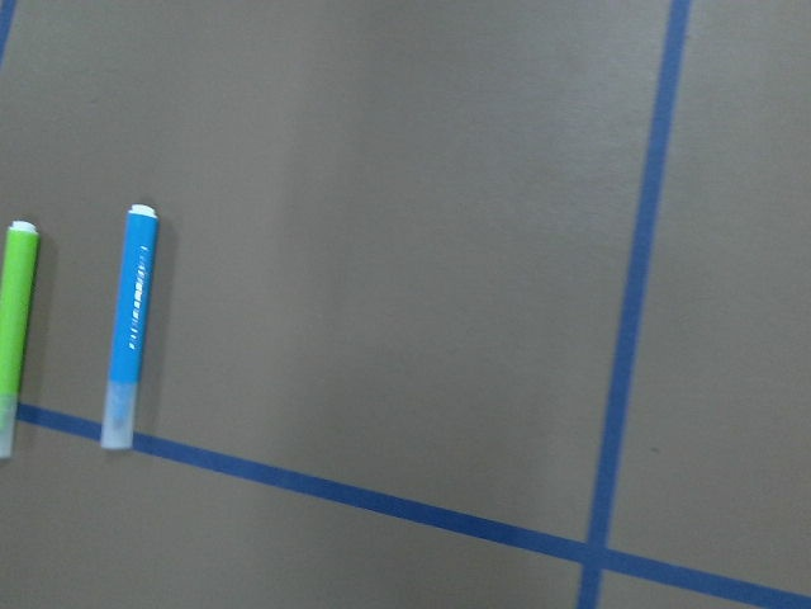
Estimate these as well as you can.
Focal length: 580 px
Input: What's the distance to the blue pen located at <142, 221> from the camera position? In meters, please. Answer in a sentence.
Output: The blue pen located at <142, 221> lies at roughly 0.343 meters from the camera.
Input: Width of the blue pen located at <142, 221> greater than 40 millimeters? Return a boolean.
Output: false
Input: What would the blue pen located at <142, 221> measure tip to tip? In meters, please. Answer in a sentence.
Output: The longest visible dimension of the blue pen located at <142, 221> is 0.142 meters.
